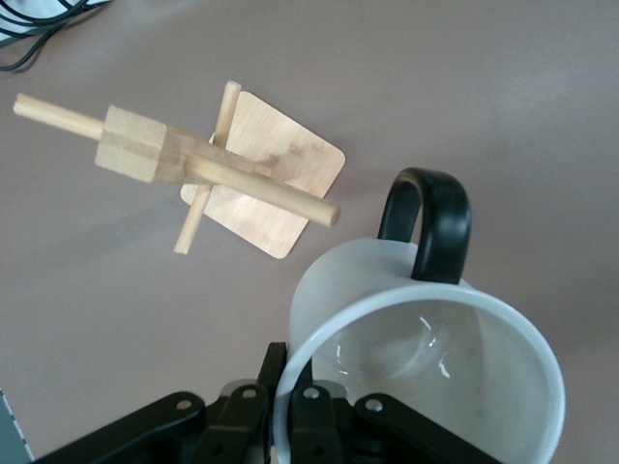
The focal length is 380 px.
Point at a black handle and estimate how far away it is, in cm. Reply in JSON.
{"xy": [435, 190], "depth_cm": 11.9}
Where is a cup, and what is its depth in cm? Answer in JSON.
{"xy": [388, 321], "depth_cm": 19.3}
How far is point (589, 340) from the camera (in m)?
0.503
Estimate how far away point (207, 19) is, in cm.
46.9
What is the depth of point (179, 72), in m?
0.477
